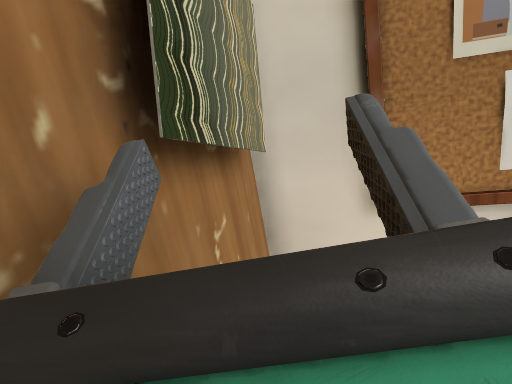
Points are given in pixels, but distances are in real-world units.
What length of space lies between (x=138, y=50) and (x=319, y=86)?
0.261 m

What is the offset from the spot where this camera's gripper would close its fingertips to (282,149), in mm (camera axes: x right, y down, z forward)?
(38, -35, 343)

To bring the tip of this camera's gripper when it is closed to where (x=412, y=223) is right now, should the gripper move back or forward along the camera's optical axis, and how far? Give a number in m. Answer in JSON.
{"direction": "back", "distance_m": 0.067}

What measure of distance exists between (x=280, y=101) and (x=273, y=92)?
0.046ft

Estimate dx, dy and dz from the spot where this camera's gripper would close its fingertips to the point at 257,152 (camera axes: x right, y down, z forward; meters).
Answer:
(0.005, -0.032, 0.353)

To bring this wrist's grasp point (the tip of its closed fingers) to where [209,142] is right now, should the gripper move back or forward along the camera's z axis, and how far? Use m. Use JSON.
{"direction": "forward", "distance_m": 0.097}

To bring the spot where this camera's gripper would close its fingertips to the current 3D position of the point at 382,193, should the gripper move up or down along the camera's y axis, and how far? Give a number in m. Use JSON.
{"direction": "down", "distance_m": 0.021}

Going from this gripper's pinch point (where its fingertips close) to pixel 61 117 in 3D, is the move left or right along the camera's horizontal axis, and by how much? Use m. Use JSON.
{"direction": "left", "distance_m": 0.086}

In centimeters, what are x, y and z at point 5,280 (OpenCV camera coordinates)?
(-9.4, 3.3, 14.3)

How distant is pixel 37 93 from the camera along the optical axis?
164mm

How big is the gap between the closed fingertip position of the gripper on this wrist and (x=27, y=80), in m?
0.096

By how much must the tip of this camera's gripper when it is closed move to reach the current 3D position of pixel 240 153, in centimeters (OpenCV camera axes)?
(-1.4, -2.3, 27.9)

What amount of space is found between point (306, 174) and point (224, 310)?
0.448m

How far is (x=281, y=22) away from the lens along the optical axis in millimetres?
435

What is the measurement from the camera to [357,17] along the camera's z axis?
416 mm

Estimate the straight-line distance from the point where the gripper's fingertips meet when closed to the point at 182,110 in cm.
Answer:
7.7

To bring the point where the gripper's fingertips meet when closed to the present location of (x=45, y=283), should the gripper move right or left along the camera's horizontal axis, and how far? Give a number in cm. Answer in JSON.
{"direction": "left", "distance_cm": 4.5}

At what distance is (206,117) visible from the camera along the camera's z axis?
0.809ft

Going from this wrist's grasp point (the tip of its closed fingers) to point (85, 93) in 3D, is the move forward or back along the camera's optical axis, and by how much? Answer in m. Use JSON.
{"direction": "forward", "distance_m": 0.041}

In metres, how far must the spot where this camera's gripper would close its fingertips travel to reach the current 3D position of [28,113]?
0.092
